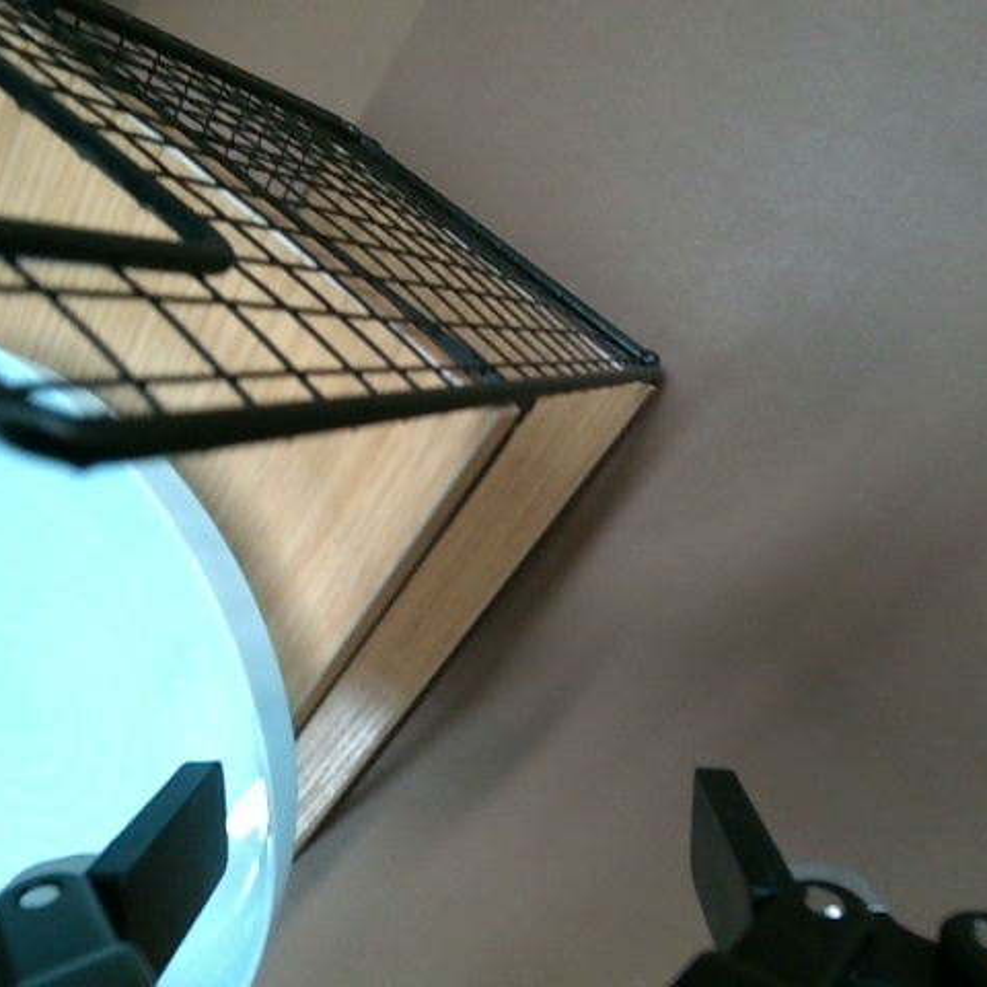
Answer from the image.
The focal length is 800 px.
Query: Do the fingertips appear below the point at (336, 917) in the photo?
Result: No.
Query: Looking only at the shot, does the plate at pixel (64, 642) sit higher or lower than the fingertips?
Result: The plate at pixel (64, 642) is higher in the shot.
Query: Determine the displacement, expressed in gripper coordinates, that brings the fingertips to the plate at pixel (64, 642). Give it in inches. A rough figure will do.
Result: Go 4 in to the left, 1 in up and 1 in forward.
